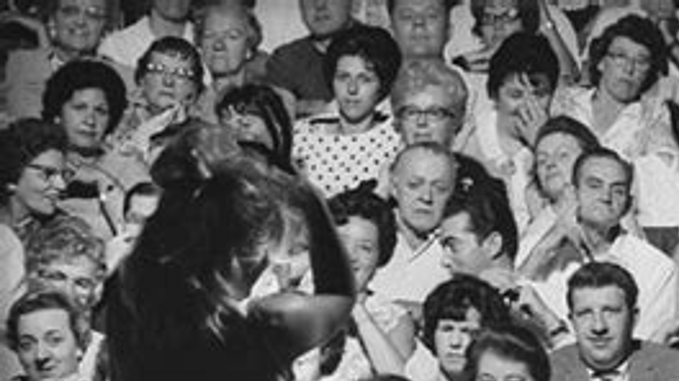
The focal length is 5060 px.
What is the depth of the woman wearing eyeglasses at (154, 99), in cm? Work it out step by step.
Opposite edges: (186, 40), (135, 155)
True span: about 33.5 cm
Apparent span = sqrt((186 - 135)^2 + (155 - 40)^2) = 126 px
Distance = focal length * true span / apparent span = 5060 * 33.5 / 126 = 1345.3 cm
